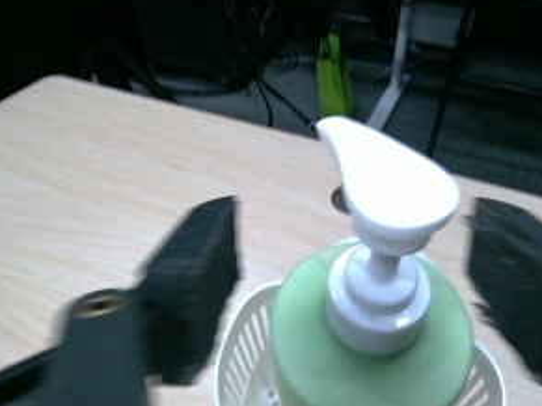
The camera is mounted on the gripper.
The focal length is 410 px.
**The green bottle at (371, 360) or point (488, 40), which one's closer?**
the green bottle at (371, 360)

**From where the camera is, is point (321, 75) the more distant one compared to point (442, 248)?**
yes

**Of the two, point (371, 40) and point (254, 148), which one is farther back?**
point (371, 40)

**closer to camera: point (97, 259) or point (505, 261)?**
point (505, 261)

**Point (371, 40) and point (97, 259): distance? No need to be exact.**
1.96 m

